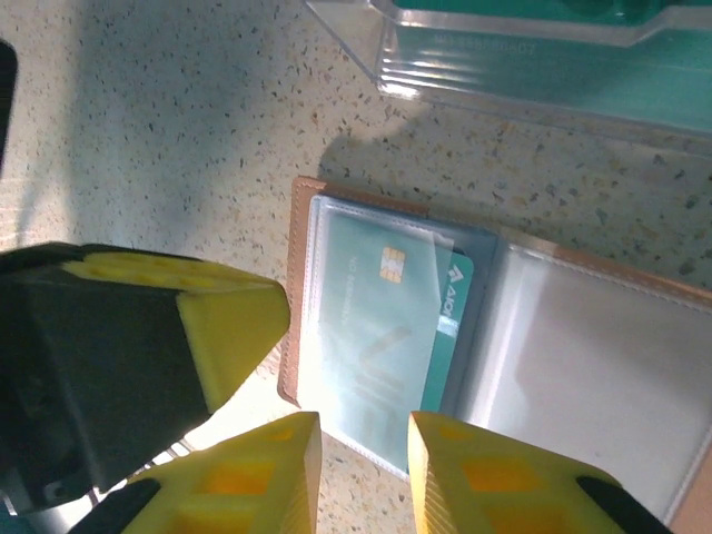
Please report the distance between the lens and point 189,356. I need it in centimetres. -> Around 11.4 centimetres.
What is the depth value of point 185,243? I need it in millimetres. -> Looks like 235 millimetres.
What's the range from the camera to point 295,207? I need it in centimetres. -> It's about 18.1 centimetres away.
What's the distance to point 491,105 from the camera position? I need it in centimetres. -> Approximately 12.6 centimetres.
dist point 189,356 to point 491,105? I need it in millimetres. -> They're about 110 millimetres apart.
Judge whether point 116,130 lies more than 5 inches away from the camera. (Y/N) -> Y
